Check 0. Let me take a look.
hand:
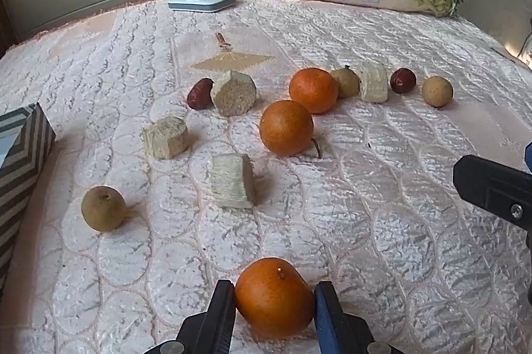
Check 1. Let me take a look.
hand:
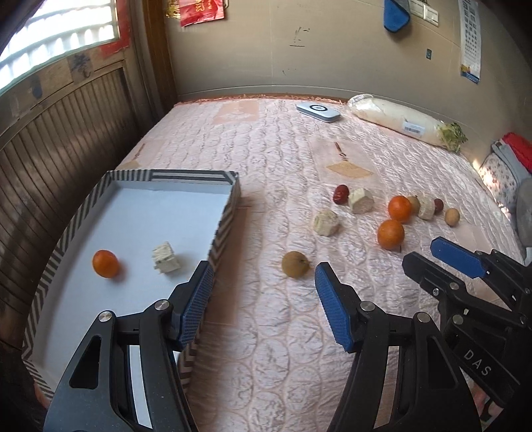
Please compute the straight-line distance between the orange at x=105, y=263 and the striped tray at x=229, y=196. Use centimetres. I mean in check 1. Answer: 15.2 centimetres
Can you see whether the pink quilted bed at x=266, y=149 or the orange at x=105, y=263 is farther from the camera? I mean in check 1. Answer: The pink quilted bed
